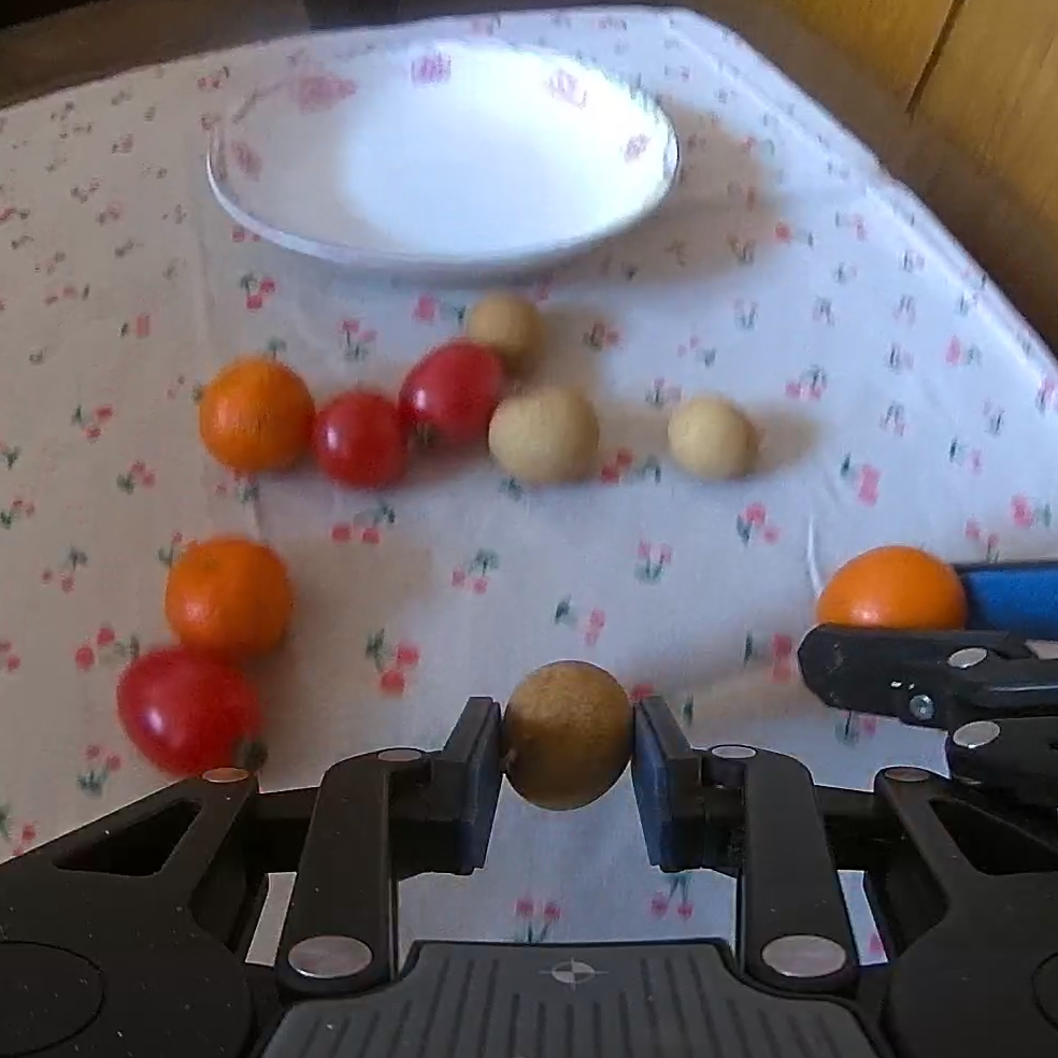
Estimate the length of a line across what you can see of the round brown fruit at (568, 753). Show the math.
True size: about 2.9 cm
Edge pixels: (568, 661), (568, 810)
Size in the image = 810 - 661 = 149 px
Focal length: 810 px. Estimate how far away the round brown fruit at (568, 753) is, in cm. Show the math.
Distance from the camera = focal length * true size / size in the image = 810 * 2.9 / 149 = 15.8 cm
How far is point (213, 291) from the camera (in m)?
0.268
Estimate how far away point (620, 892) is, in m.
0.179
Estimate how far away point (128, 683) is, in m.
0.163
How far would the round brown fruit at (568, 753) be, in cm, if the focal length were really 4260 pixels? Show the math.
Distance from the camera = focal length * true size / size in the image = 4260 * 2.9 / 149 = 82.9 cm
